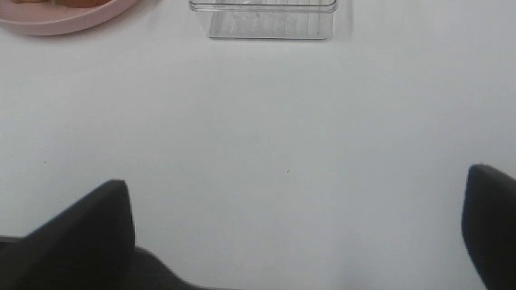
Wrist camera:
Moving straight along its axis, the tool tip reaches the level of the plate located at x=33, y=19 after 34.7 cm.
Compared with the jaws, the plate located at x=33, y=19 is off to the left.
